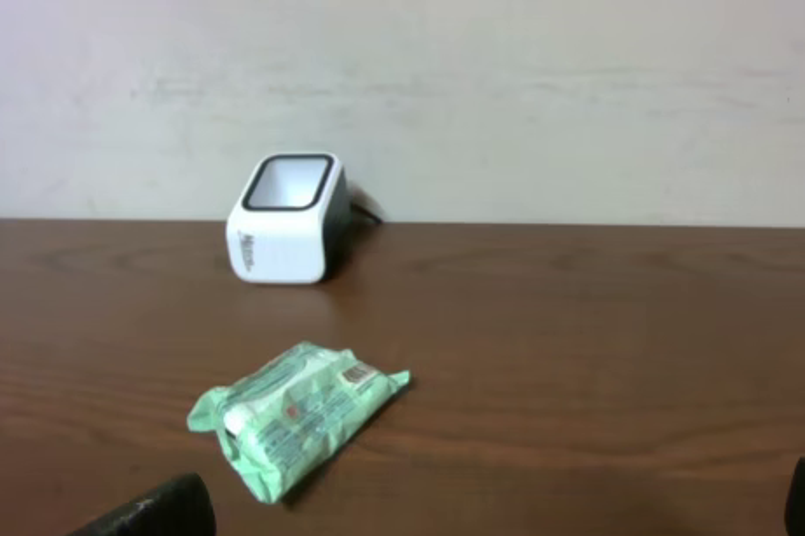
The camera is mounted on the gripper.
From the image, the width of the packet is estimated at 64 mm.
The depth of the packet is 305 mm.
The overall length of the packet works out to 96 mm.
